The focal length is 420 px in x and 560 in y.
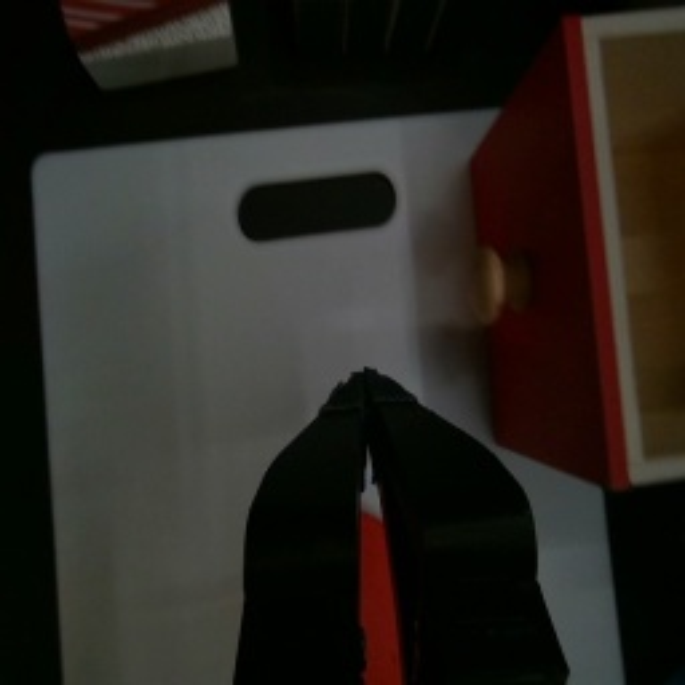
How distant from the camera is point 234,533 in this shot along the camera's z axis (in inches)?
8.94

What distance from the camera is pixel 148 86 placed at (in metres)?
0.240

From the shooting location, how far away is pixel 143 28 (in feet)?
0.716

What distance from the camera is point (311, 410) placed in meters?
0.234

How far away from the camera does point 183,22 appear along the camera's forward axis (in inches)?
8.67

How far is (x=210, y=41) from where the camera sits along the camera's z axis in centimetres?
22.6

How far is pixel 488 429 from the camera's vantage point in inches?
9.48

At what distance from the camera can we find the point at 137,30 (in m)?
0.219
